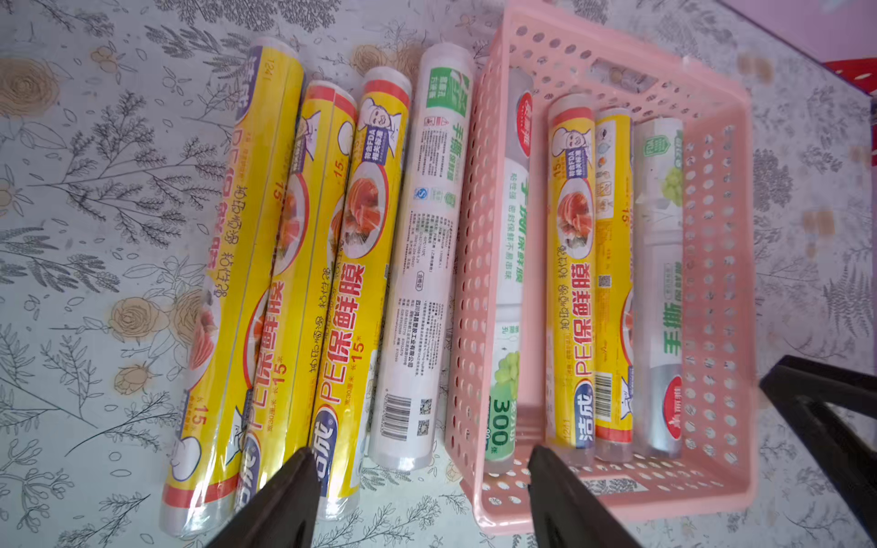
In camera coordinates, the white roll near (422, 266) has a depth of 22.6cm.
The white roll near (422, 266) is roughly 4.6cm across.
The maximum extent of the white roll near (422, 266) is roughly 30.2cm.
